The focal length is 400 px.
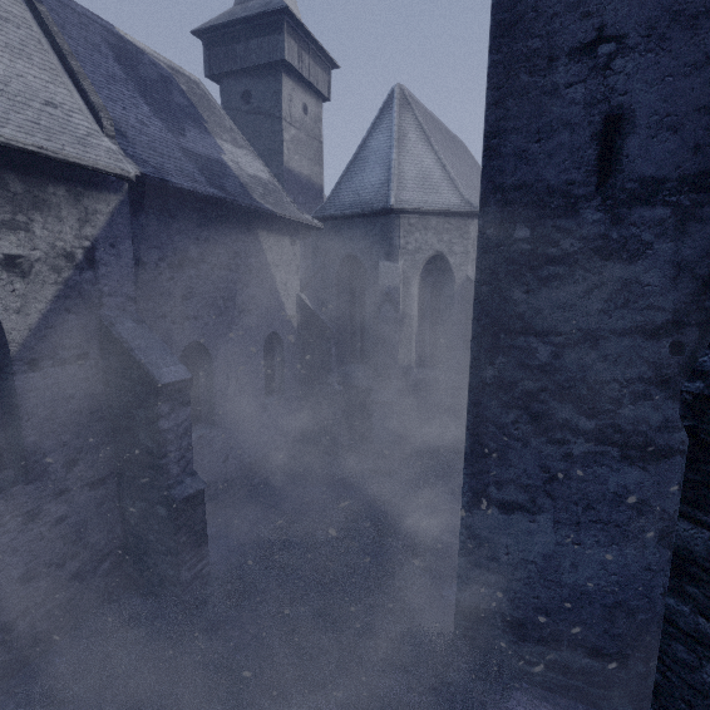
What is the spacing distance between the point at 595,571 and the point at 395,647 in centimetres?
306

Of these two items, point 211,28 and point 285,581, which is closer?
point 285,581

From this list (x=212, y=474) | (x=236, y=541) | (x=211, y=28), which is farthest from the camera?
(x=211, y=28)

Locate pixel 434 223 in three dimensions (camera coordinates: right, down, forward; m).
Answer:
(2.36, -3.87, 11.72)

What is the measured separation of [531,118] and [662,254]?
2.17 meters

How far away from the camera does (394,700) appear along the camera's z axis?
5.03m

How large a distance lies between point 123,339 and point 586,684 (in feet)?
26.8

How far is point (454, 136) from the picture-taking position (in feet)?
57.8

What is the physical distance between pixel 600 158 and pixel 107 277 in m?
7.15

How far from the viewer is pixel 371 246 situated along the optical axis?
11.9 meters

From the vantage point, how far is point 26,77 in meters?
5.85

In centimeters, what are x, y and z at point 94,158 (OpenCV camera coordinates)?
(-377, -285, 586)

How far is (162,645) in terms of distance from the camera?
575cm

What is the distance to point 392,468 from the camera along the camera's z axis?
11431 millimetres

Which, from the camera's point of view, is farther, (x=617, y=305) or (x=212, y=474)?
(x=212, y=474)

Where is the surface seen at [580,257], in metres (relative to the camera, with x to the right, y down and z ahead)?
(2.67, -1.16, 4.69)

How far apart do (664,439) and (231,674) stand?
6214 millimetres

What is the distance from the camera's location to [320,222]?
12.0m

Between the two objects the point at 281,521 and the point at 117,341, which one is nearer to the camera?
the point at 117,341

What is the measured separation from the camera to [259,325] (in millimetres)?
10762

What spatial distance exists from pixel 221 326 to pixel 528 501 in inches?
289

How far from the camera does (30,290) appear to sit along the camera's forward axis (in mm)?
5578

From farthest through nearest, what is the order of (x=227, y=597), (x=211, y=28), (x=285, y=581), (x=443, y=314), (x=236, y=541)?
(x=211, y=28)
(x=443, y=314)
(x=236, y=541)
(x=285, y=581)
(x=227, y=597)
